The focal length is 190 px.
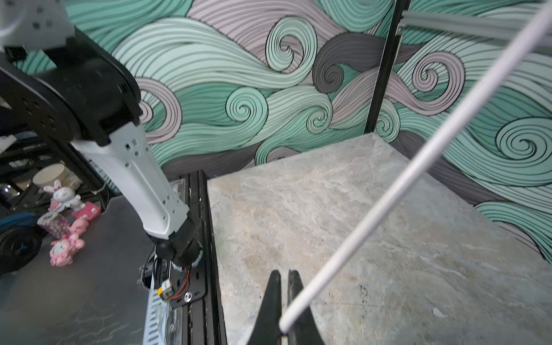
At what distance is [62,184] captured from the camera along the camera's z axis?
1.918ft

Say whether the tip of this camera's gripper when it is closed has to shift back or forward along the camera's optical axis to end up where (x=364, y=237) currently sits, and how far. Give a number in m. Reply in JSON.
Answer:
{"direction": "back", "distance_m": 0.022}

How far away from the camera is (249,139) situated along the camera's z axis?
0.716 m

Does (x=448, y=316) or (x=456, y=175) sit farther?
(x=456, y=175)

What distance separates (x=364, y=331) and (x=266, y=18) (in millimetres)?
715

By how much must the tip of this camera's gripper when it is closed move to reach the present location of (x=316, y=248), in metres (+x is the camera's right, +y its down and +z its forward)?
(0.082, 0.134, 0.392)

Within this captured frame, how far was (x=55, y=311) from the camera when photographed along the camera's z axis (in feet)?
1.336

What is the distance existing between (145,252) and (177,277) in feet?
0.413

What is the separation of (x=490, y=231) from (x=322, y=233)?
1.422 feet

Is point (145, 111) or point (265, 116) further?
point (265, 116)

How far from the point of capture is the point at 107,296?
421mm

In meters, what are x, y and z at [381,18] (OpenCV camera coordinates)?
(0.316, -0.462, 0.631)

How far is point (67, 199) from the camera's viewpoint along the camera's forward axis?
0.550 m

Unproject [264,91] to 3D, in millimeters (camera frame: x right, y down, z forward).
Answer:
(-63, -240, 636)

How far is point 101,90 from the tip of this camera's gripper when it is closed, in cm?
27.2

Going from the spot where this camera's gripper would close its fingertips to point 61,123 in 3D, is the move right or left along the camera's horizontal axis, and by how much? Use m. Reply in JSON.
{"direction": "left", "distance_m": 0.227}

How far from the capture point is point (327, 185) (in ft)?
2.102

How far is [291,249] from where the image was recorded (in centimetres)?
48.7

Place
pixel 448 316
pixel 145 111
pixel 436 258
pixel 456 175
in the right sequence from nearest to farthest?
pixel 448 316 < pixel 436 258 < pixel 145 111 < pixel 456 175

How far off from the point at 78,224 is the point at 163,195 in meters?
0.431

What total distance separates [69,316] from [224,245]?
1.053 feet

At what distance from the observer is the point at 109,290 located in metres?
0.430

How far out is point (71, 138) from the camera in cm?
21.0

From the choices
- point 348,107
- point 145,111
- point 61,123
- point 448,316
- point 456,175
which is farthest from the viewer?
point 348,107

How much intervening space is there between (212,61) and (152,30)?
5.54 inches

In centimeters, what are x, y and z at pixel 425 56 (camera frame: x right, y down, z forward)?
(44.3, -33.4, 60.8)
